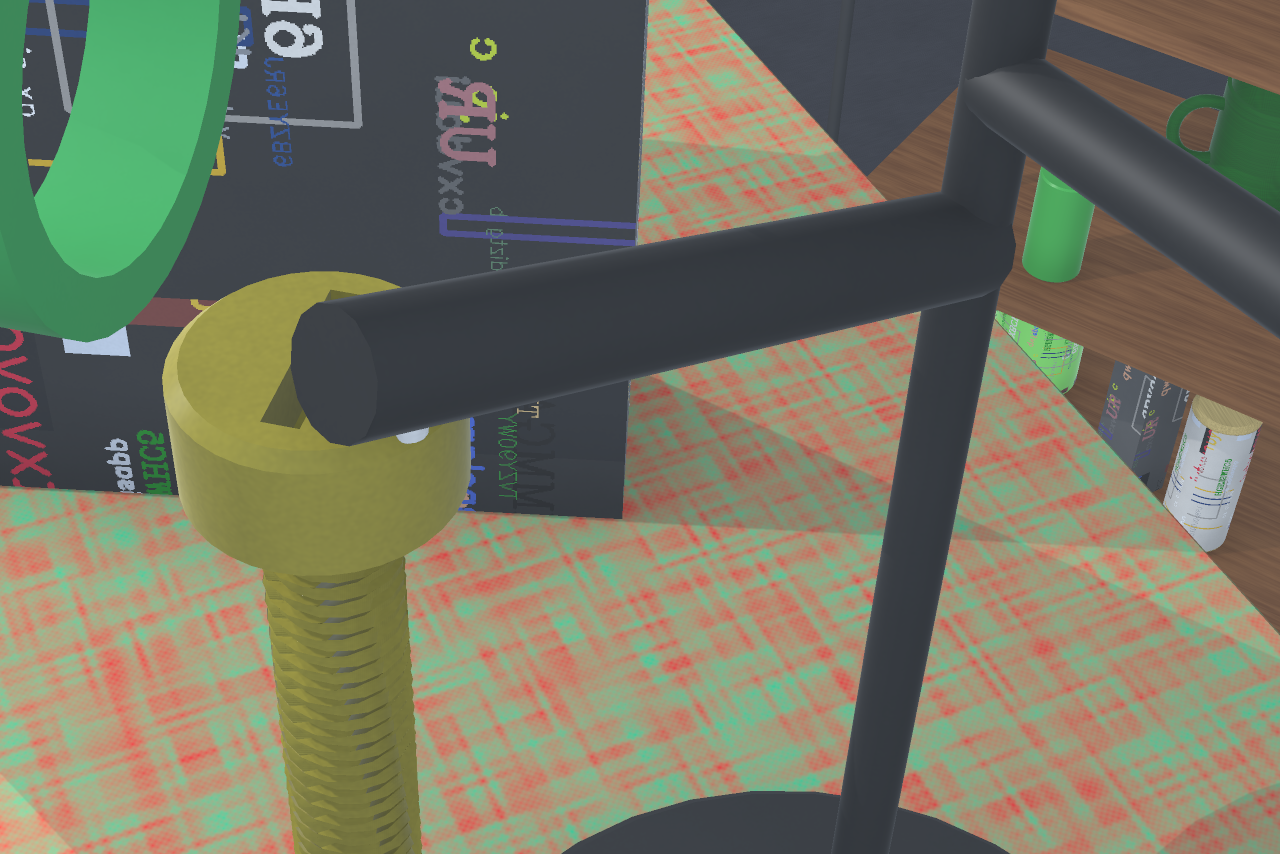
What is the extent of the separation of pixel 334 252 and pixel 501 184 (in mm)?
43

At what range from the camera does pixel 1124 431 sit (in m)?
1.66

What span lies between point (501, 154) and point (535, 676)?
0.398 feet

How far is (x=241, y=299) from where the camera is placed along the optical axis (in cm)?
21.8

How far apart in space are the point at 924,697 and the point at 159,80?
0.23 meters

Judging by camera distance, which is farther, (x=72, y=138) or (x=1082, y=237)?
(x=1082, y=237)

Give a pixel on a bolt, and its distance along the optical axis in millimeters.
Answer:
(316,529), 207 millimeters

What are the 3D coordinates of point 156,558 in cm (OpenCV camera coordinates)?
(-11.6, 3.2, 51.3)

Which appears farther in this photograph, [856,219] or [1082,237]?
[1082,237]

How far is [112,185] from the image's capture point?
371 mm

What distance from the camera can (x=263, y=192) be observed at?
463 millimetres

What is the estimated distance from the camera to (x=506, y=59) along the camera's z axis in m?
0.44

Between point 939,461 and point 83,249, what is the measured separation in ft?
0.52

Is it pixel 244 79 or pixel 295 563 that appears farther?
pixel 244 79

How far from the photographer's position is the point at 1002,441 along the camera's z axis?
55.5 centimetres

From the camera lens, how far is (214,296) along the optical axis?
1.588ft

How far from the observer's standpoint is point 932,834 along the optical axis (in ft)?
1.46

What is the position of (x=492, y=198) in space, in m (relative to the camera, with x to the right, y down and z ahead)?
(-0.032, -0.050, 0.462)
